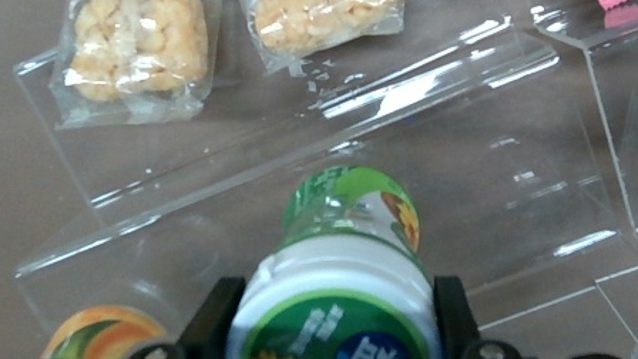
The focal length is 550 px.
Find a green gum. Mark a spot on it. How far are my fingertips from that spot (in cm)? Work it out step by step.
Where the fingertips would meet: at (343, 297), depth ≈ 15.5 cm
Green gum: at (332, 335), depth ≈ 12.4 cm
Forward = object depth - fingertip depth = 12.4 - 15.5 = -3.1 cm
Right of the fingertips ≈ -0.1 cm
Down from the fingertips ≈ -0.2 cm
Straight-line distance = sqrt(forward^2 + right^2 + down^2) = sqrt((-3.1)^2 + (-0.1)^2 + (-0.2)^2) = 3.1 cm
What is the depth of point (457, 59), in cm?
28.2
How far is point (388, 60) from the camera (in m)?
0.283
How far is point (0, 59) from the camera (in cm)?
29.0
